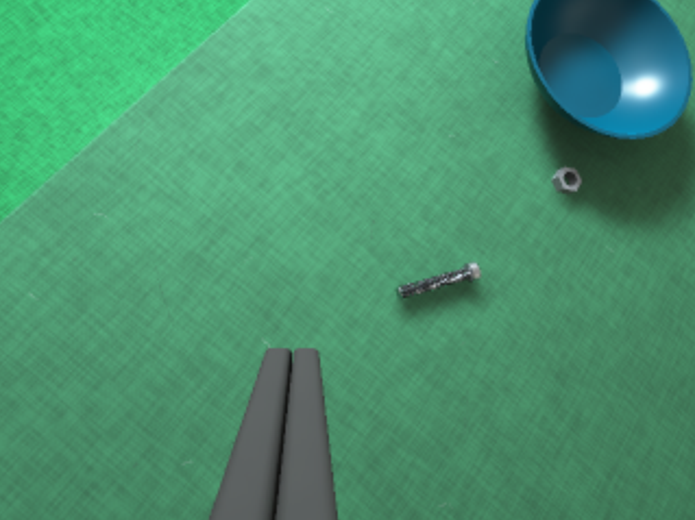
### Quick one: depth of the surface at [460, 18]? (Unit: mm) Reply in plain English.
Somewhere near 378 millimetres.

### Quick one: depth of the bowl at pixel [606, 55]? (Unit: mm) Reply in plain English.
Somewhere near 398 millimetres.

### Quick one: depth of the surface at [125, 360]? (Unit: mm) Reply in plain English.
Somewhere near 290 millimetres.

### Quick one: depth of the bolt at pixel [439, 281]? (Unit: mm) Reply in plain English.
Somewhere near 329 millimetres.

